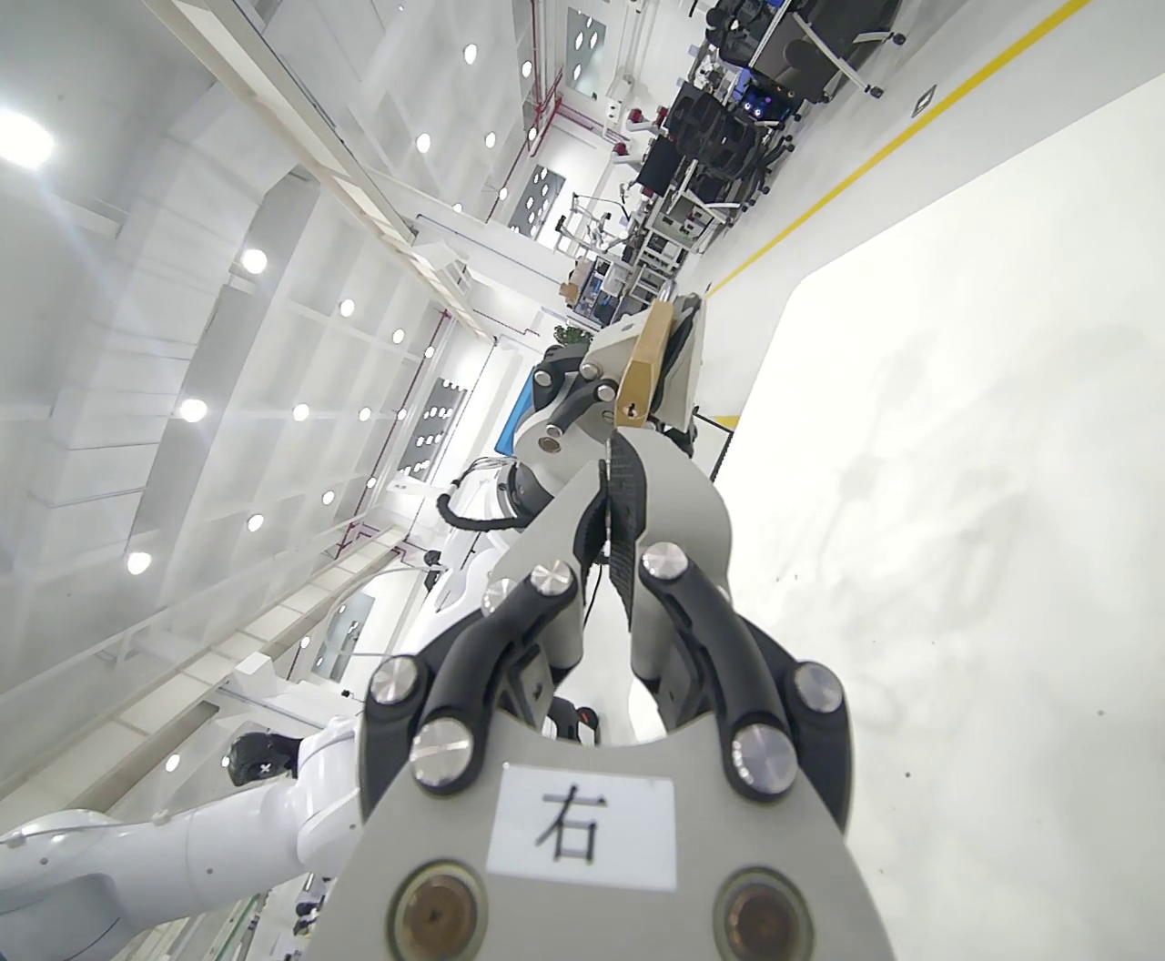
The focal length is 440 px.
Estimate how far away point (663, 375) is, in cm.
16.1
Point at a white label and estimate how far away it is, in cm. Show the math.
Position in the image: (560, 825)
Edges: (494, 819), (675, 836)
Size in the image = √((675 - 494)² + (836 - 819)²) = 182 px
Real size ≈ 2.2 cm
Depth = focal length · real size / size in the image = 440 · 2.2 / 182 = 5.3 cm
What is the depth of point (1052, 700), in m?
0.158
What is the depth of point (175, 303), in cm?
257.2
